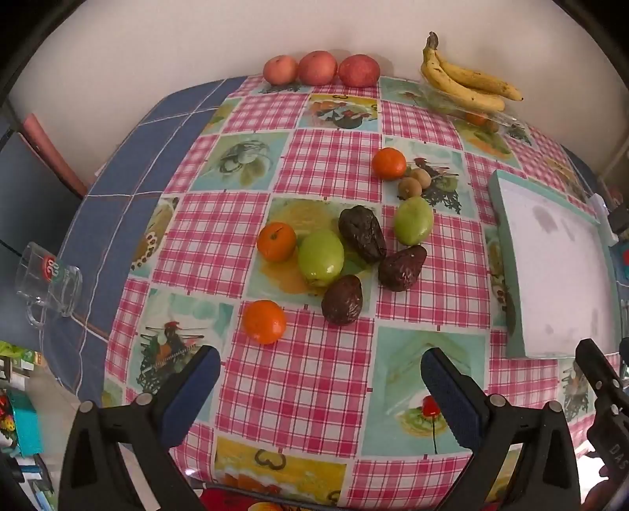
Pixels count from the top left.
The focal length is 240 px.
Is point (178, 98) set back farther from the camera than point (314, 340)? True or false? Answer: true
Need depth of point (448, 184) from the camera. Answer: 253 mm
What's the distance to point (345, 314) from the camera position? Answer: 181 mm
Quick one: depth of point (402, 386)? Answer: 178 mm
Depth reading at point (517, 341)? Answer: 161 mm
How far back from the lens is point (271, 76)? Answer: 339 mm
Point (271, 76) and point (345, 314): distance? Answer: 458 mm
